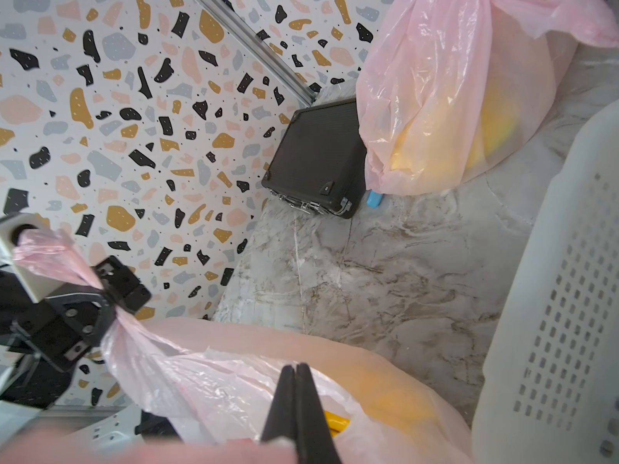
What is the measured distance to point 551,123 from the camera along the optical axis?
0.994 ft

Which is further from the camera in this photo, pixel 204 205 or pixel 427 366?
pixel 204 205

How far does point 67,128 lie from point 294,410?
2.440 ft

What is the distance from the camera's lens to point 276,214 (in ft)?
2.204

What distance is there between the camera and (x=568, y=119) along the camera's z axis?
29.3 centimetres

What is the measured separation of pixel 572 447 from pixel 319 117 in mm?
552

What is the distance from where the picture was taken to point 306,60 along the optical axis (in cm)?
67.8

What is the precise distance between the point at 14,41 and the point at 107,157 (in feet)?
0.767

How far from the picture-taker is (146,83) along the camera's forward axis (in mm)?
591

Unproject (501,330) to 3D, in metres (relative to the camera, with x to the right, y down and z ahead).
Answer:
(0.129, 0.062, 0.183)

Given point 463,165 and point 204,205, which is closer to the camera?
point 463,165

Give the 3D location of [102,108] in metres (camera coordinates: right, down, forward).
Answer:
(-0.468, -0.260, 0.559)

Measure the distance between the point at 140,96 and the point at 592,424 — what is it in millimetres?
843

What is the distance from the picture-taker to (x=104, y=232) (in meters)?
0.612

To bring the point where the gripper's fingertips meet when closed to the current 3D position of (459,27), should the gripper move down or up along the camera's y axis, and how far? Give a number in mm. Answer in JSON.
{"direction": "up", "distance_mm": 211}

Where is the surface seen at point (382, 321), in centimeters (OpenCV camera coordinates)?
(9.8, 11.3, 35.8)

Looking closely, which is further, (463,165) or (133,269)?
(133,269)

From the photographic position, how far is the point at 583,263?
18.5cm

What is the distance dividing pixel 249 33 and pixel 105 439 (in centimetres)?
84.7

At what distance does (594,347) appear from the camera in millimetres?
209

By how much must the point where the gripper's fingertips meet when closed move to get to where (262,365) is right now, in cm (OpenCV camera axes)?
(-2.7, 3.1, 7.3)

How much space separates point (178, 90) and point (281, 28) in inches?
11.28

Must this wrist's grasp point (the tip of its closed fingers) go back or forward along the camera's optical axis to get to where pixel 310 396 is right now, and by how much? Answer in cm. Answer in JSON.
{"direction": "back", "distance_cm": 1.8}

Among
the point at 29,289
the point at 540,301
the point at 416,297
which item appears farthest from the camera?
the point at 416,297

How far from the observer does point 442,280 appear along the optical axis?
1.061ft

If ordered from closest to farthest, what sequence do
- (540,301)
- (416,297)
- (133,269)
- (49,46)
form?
(540,301), (416,297), (49,46), (133,269)

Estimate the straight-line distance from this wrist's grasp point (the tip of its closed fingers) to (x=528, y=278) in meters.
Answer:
0.175
